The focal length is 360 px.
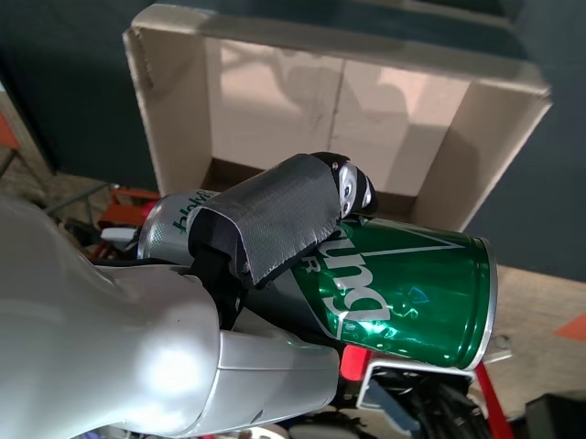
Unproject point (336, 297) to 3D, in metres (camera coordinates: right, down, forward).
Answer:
(0.014, 0.025, 0.121)

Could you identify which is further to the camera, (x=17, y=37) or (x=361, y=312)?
(x=17, y=37)

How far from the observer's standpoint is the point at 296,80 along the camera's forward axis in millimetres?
291

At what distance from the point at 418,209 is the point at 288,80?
0.574 ft

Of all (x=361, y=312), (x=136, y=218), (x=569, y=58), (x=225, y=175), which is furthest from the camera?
(x=136, y=218)

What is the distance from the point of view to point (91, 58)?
11.93 inches

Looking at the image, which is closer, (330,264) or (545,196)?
(330,264)

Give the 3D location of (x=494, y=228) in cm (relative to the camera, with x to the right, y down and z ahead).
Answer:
(21.2, 0.7, 38.2)

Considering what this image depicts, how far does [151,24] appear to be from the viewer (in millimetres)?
189

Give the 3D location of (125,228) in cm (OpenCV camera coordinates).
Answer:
(-70.2, 2.6, 148.7)

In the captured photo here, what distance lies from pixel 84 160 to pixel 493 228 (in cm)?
44.8

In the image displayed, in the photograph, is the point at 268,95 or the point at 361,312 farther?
the point at 268,95

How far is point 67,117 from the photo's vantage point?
0.353 meters

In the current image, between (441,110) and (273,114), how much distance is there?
0.141 metres

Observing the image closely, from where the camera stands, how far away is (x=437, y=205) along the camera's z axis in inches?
12.30

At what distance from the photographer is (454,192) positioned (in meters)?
0.281

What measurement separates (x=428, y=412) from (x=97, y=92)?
3.304ft

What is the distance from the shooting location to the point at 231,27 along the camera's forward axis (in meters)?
0.193

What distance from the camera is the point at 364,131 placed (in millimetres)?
317

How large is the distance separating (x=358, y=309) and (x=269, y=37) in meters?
0.147

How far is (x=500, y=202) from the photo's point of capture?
0.355 m

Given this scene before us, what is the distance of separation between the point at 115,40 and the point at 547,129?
35.9 cm

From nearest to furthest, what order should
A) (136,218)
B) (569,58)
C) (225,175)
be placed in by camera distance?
(569,58) → (225,175) → (136,218)
